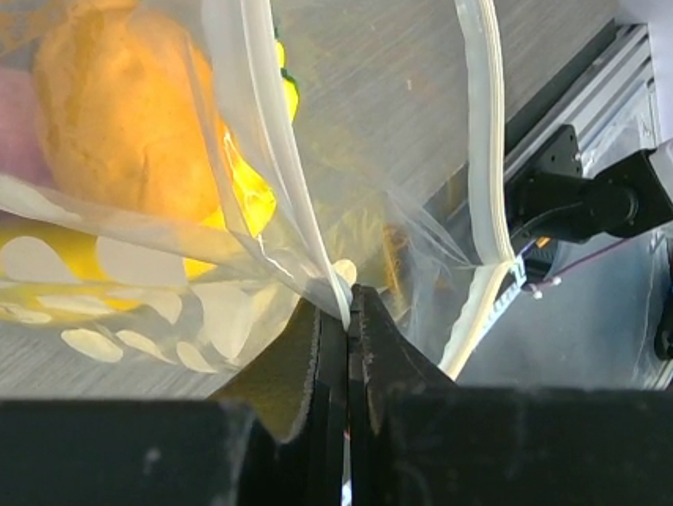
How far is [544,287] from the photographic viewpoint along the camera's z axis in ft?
2.177

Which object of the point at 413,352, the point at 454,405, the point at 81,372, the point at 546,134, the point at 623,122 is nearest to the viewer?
the point at 454,405

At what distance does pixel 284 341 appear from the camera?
104 mm

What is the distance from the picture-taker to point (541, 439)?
0.033m

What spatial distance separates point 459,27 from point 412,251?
188mm

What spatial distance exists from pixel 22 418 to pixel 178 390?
0.373 metres

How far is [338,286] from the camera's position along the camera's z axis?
0.418ft

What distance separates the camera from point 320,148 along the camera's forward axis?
0.428 m

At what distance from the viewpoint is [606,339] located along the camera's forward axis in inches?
31.69

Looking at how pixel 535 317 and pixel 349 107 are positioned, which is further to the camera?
pixel 535 317

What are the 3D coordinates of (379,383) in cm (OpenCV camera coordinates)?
(0.6, 1.8, 8.5)

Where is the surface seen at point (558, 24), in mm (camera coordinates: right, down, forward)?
(222, -228, 596)

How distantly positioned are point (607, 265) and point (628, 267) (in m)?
0.062

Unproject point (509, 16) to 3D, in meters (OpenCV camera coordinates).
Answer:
(0.156, -0.213, 0.540)

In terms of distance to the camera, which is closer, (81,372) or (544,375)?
(81,372)

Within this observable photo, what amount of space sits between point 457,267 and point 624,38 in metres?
0.390

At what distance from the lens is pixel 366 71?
0.435 metres

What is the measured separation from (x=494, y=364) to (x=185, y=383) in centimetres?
34.9

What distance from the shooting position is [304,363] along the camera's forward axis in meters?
0.094

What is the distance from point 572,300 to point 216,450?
74.8 centimetres

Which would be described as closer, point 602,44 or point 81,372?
point 81,372

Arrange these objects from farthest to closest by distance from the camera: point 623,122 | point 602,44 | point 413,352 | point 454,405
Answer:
point 623,122 > point 602,44 > point 413,352 > point 454,405

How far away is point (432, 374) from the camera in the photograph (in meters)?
0.090
